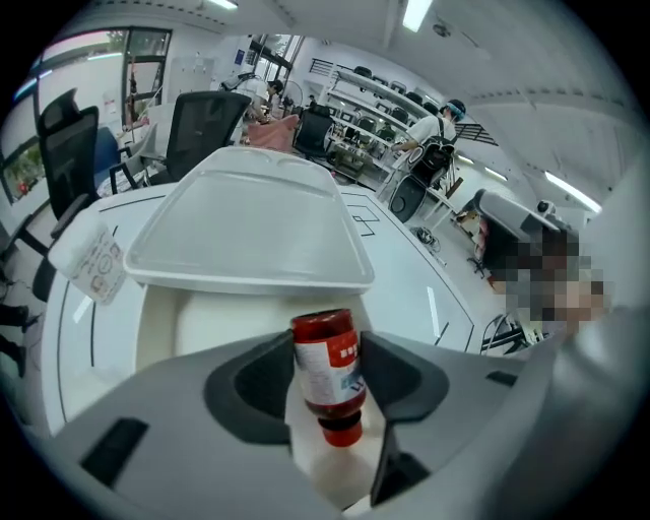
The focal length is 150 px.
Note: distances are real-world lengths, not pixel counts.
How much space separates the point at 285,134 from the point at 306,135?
1.212 ft

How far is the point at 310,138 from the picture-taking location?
2235 millimetres

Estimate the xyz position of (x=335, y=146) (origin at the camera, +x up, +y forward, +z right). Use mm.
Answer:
(1996, 2378, 142)

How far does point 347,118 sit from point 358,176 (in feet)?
3.72

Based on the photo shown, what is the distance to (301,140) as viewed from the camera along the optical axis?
223.5 cm

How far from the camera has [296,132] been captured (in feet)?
7.00

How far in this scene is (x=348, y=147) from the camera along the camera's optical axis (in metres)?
2.44

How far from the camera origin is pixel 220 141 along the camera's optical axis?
758 mm

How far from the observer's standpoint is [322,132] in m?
2.20

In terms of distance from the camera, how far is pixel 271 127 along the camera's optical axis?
6.076 ft

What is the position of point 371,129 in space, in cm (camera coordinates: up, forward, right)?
(240.4, 229.7, 80.8)

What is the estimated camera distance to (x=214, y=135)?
0.68 meters

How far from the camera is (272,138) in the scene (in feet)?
6.55

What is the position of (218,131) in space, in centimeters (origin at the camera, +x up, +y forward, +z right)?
(80.4, 67.7, -68.7)
